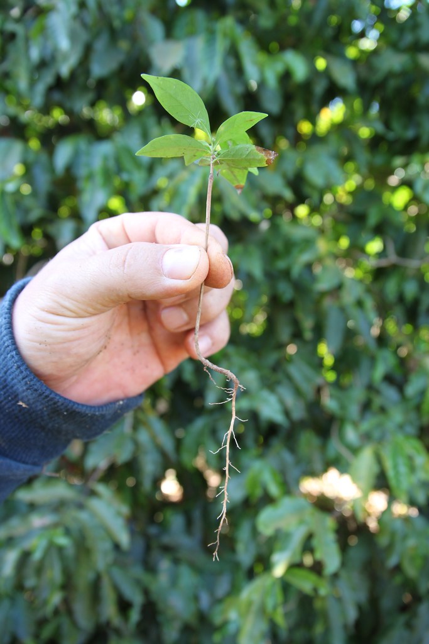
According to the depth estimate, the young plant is 41.6 centimeters from the camera.
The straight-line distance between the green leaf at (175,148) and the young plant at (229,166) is 3.0 centimeters.
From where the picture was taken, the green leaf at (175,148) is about 40.0 centimeters away.
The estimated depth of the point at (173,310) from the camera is 48.0 centimeters.
